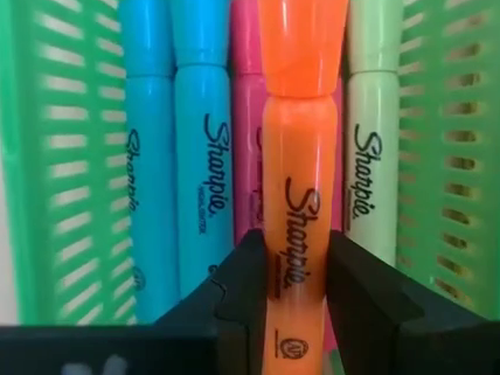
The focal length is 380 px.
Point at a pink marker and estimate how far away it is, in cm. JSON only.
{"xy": [248, 88], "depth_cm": 10.9}
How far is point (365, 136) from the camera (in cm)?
11.5
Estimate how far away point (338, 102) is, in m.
0.114
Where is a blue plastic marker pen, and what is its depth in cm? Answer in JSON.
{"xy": [144, 7], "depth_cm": 11.1}
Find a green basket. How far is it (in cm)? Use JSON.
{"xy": [473, 14], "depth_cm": 9.0}
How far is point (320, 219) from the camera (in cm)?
8.5
